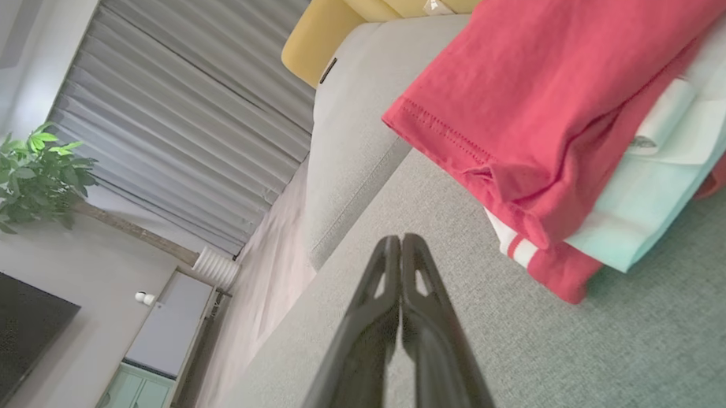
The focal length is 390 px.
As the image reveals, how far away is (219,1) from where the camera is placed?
11.215 ft

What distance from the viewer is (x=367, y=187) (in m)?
0.668

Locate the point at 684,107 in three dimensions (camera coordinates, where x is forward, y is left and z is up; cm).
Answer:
(12.6, -11.3, 3.4)

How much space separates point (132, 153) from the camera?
153.25 inches

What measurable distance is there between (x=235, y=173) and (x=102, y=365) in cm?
203.2

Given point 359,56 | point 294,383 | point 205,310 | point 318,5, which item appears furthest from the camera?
point 205,310

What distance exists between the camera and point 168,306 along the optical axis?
2783 mm

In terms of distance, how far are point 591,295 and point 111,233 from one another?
4128 millimetres

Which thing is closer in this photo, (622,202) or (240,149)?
(622,202)

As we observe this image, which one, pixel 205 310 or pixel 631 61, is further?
pixel 205 310

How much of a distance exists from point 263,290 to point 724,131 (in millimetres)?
2499

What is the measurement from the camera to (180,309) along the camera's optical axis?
282.0 cm

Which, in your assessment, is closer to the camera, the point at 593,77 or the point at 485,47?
the point at 593,77

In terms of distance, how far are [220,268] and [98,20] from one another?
7.622 feet

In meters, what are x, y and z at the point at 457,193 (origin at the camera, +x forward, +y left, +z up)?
(0.275, -0.068, 0.008)

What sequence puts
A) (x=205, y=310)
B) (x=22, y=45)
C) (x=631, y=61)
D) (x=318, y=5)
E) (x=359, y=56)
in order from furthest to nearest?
1. (x=22, y=45)
2. (x=205, y=310)
3. (x=318, y=5)
4. (x=359, y=56)
5. (x=631, y=61)

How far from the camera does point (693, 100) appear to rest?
12.6cm

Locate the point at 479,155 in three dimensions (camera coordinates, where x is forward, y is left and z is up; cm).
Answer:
(18.5, -5.7, 2.4)

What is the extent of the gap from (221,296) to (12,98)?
250.7 cm

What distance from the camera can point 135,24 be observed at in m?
3.451

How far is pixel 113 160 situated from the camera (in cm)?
390.9

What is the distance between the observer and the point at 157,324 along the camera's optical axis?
2608mm

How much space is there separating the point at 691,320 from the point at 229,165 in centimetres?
415.9
